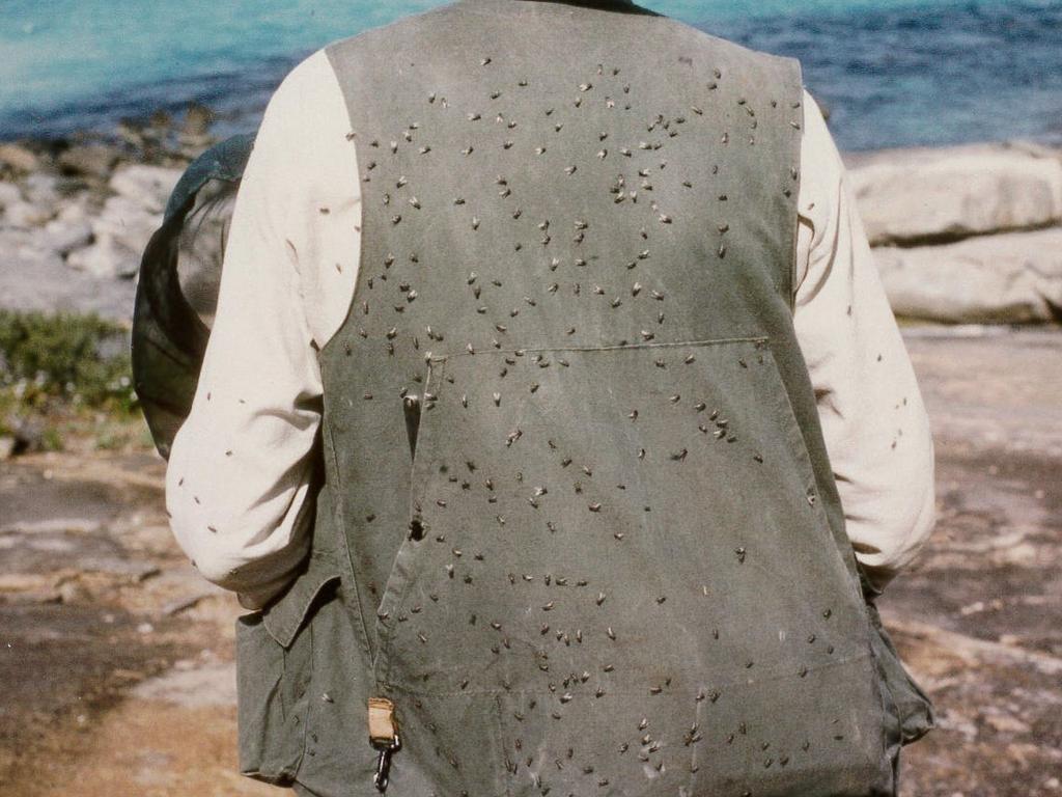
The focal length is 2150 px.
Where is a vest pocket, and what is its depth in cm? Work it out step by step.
Position in the image: (276, 677)
Edges: (259, 779), (310, 556)
Size in the image = sqrt((310 - 259)**2 + (779 - 556)**2) = 229 px
True size ~ 17.9 cm
Depth = focal length * true size / size in the image = 2150 * 17.9 / 229 = 168.1 cm
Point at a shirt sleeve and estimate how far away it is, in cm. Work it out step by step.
Position in the image: (268, 349)
Edges: (229, 586), (318, 51)
Size in the image = sqrt((318 - 229)**2 + (586 - 51)**2) = 542 px
True size ~ 40.1 cm
Depth = focal length * true size / size in the image = 2150 * 40.1 / 542 = 159.1 cm
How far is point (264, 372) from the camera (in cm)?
158.4
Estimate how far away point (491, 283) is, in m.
1.570
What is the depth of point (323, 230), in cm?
156.9
